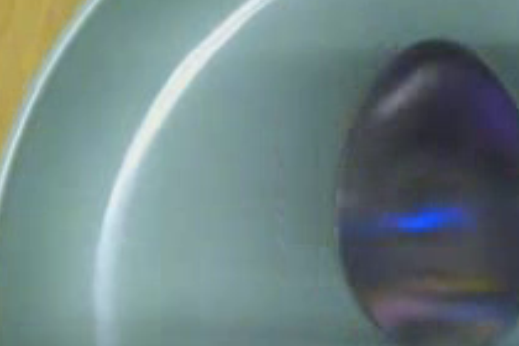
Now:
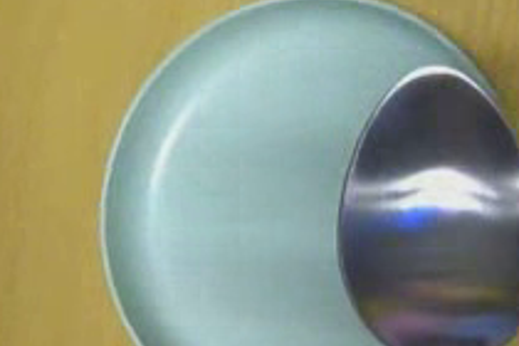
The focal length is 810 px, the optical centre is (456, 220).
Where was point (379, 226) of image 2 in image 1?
moved
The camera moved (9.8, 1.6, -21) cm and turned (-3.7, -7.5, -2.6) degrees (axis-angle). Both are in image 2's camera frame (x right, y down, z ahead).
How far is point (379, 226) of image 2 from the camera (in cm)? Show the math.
Match in image 1: it moved, so can't triangulate
Depth ≈ 14.5 cm
